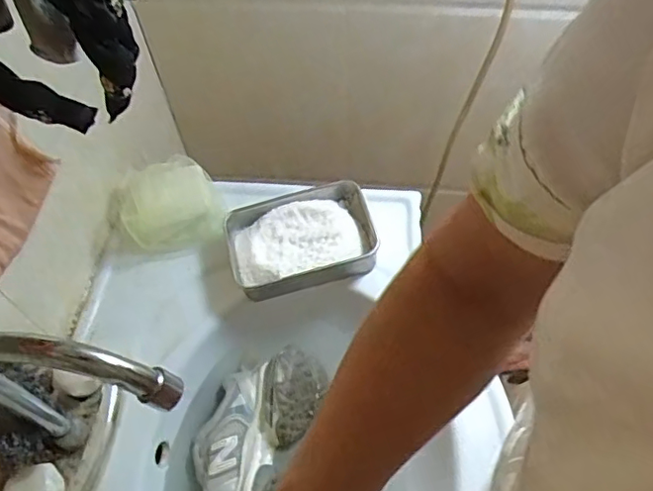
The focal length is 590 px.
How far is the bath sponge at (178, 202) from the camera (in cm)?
63.8
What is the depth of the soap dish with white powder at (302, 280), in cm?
61.0
